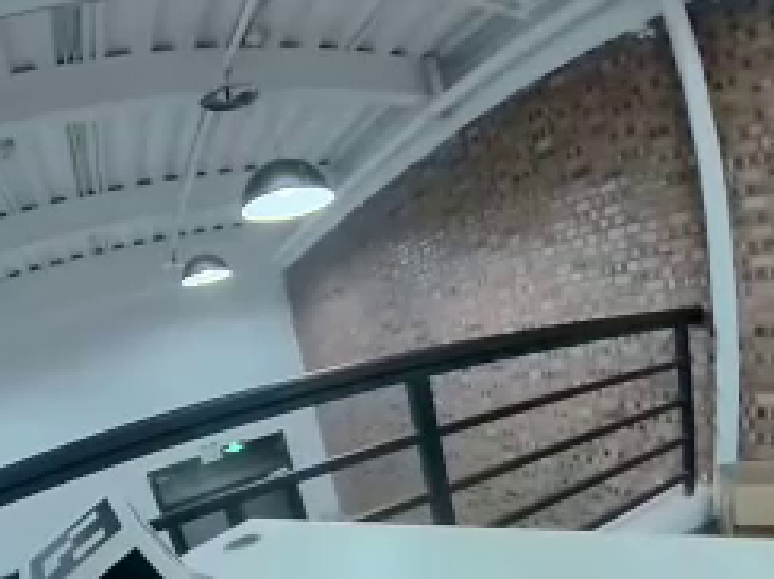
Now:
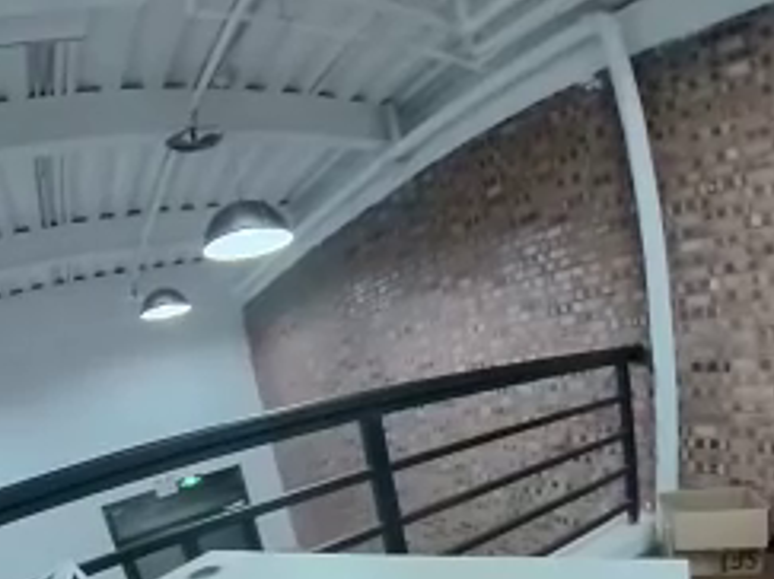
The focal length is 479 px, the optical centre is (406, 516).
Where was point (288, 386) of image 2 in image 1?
[330, 350]
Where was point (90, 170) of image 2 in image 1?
[124, 135]
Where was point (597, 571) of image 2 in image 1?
[665, 547]
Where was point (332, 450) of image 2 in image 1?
[377, 414]
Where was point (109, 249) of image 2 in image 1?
[147, 216]
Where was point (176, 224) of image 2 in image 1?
[214, 188]
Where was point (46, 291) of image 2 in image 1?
[85, 260]
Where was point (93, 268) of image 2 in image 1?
[132, 236]
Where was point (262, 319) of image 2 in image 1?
[304, 283]
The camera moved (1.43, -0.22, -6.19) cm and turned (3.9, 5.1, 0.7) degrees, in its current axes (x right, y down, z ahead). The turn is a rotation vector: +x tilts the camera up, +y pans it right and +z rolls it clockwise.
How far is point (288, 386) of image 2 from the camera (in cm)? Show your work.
Same point in image 1: (330, 350)
Lens distortion: small
With the camera's turn undone = (330, 350) rotated by (-3.9, -5.1, -0.7) degrees = (286, 384)
Parallax in x = 286 − 288 = -2 px, too small to triangulate
Depth ≈ 517.0 cm
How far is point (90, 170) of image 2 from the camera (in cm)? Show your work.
Same point in image 1: (124, 135)
Lens distortion: too large to triangulate
Depth ≈ 243.6 cm
